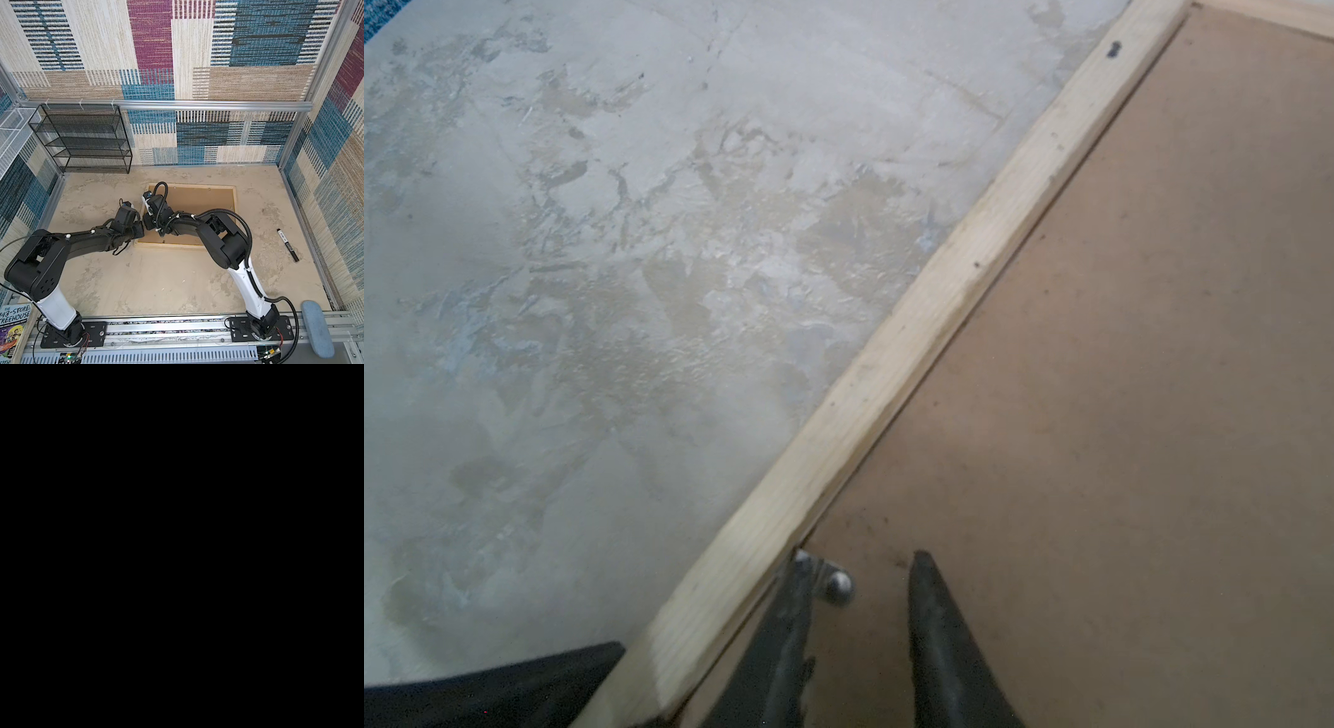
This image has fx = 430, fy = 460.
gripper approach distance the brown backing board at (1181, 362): 3.4 centimetres.
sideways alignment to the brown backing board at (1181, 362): Right: 8.5 centimetres.
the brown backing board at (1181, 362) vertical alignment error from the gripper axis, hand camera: Up: 3.4 centimetres.
